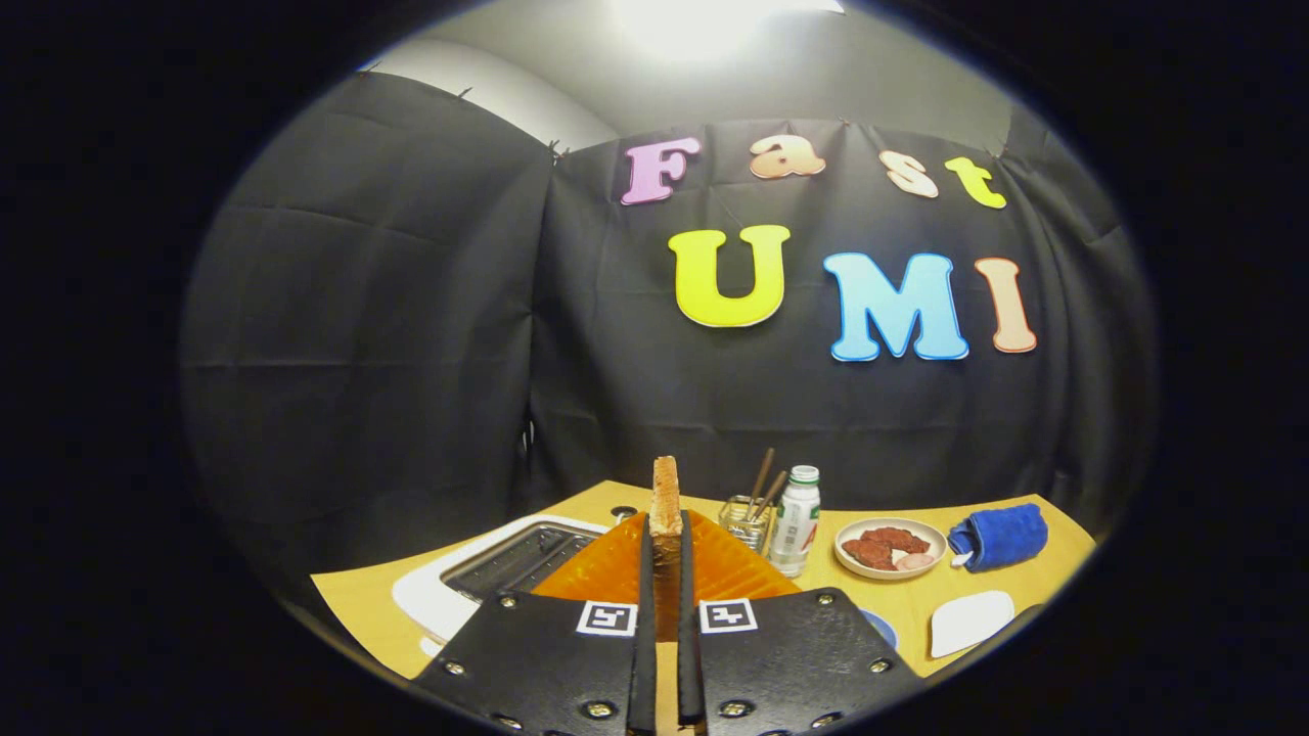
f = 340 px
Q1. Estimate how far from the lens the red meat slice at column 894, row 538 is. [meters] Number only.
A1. 0.412

